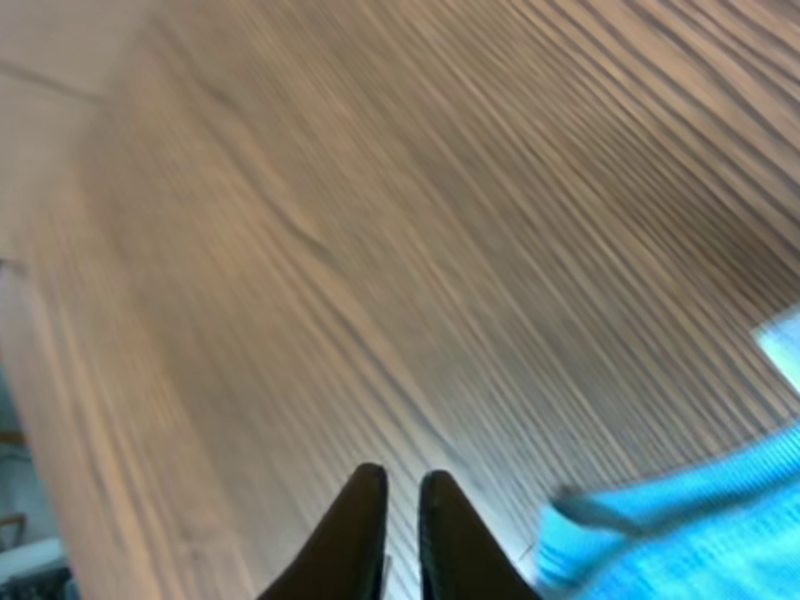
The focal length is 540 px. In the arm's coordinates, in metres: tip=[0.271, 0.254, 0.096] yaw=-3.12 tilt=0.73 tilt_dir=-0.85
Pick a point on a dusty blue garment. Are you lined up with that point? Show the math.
Dusty blue garment: pixel (799, 519)
Spot straight below the gripper: (553, 423)
Gap right in the picture ≈ 0.068 m
Gap up in the picture ≈ -0.021 m
Picture right, in the arm's axes = (cos(yaw), sin(yaw)) = (cos(-3.12), sin(-3.12)) = (-1.000, -0.022)
Picture up, in the arm's axes = (-sin(yaw), cos(yaw)) = (0.022, -1.000)
Move = gap right · picture right + gap up · picture up = 0.068 · (-1.000, -0.022) + (-0.021) · (0.022, -1.000) = (-0.068, 0.020) m
Target = tip + move = (0.271, 0.254) + (-0.068, 0.020) = (0.203, 0.274) m
Length of the move = √((-0.068)² + 0.020²) = 0.071 m
Lined up (within 0.02 m)? 0.071 ≥ 0.02, so no
